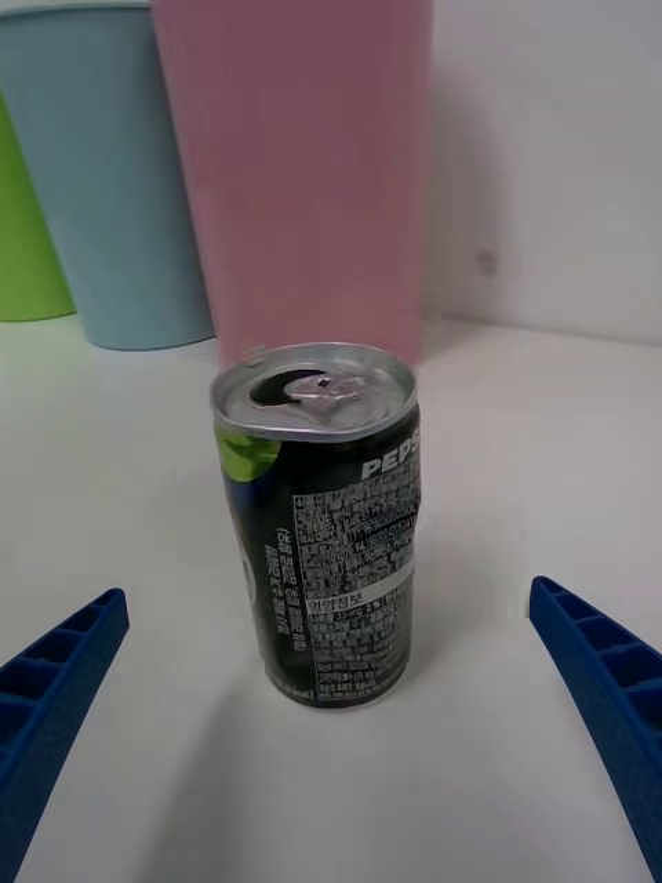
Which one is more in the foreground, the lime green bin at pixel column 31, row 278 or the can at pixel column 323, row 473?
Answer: the can
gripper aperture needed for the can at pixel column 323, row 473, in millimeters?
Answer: 48 millimeters
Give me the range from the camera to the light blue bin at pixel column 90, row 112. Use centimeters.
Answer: 34.5 centimeters
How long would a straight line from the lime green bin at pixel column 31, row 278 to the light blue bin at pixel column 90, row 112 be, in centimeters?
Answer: 20.4 centimeters
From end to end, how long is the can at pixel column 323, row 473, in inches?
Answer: 4.4 inches
